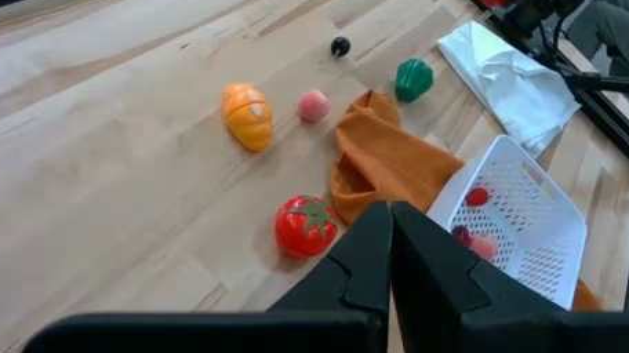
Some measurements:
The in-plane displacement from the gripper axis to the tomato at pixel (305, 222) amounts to 5.3 cm to the left and 13.4 cm down.
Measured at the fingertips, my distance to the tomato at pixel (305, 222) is 27.6 cm.
